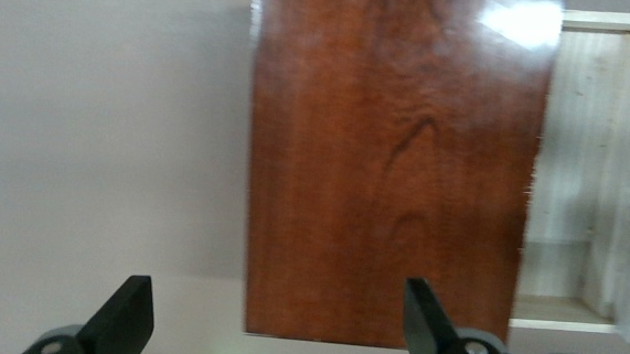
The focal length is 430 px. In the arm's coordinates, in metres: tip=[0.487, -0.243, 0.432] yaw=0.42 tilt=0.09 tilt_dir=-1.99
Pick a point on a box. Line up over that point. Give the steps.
Box: at (401, 154)
Where the gripper would land: (310, 168)
Error right in the image ≈ 0.081 m
Error up in the image ≈ 0.012 m
Image right, in the arm's axes = (cos(yaw), sin(yaw)) = (cos(0.42), sin(0.42)) = (0.913, 0.408)
Image up, in the arm's axes = (-sin(yaw), cos(yaw)) = (-0.408, 0.913)
Move = error right · image right + error up · image up = 0.081 · (0.913, 0.408) + 0.012 · (-0.408, 0.913) = (0.069, 0.044) m
Target = tip + move = (0.487, -0.243) + (0.069, 0.044) = (0.556, -0.199) m
Distance to move = √(0.069² + 0.044²) = 0.082 m
Lined up to begin with (within 0.02 m)? 0.082 ≥ 0.02, so no
